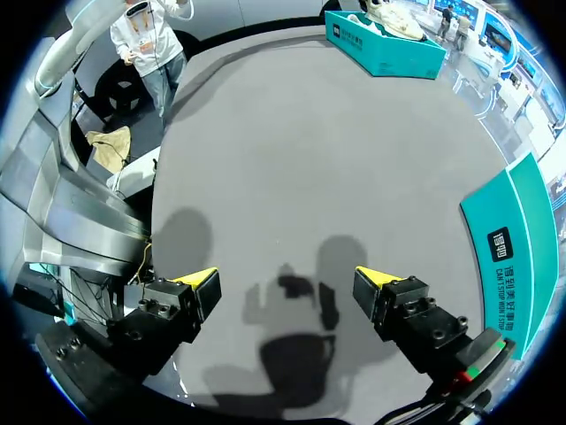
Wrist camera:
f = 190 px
quick check: pixel (405, 296) or pixel (178, 268) closer to cam?
That's pixel (405, 296).
I'm checking: pixel (406, 129) further than 30 inches from the camera?
no
What's the distance to pixel (318, 78) from the camera position in inches?
16.4 inches, roughly.
Distance of pixel (203, 247) from the lens in inches?
11.4 inches from the camera.
What depth would a depth sensor at the camera report for pixel (426, 143) in inches?
About 12.1 inches from the camera.
What's the camera's distance to pixel (292, 166) in inches?
Around 12.7 inches.
Measure the straight-line distance from pixel (178, 268) to pixel (406, 129). [inches]
It comes to 21.0 inches.
How distant is pixel (405, 296) from pixel (292, 166) in inches?
Roughly 11.2 inches in a straight line.
